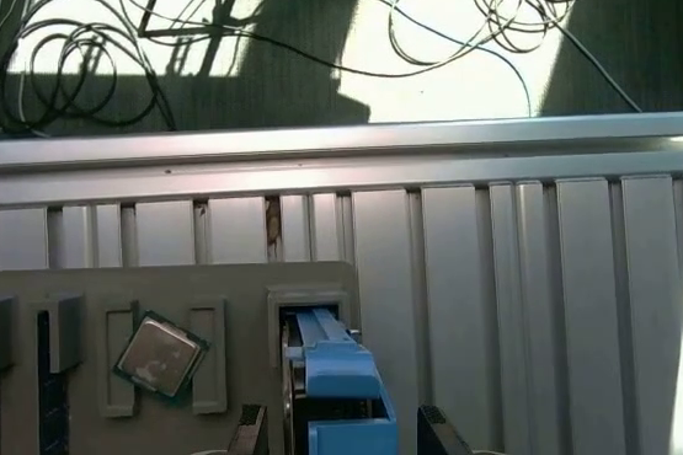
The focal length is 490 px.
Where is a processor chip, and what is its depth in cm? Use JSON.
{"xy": [159, 358], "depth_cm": 24.7}
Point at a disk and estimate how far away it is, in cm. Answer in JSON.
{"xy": [336, 406], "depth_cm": 11.6}
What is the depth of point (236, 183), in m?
0.272
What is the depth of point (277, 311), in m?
0.228
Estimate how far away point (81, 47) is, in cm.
110.6
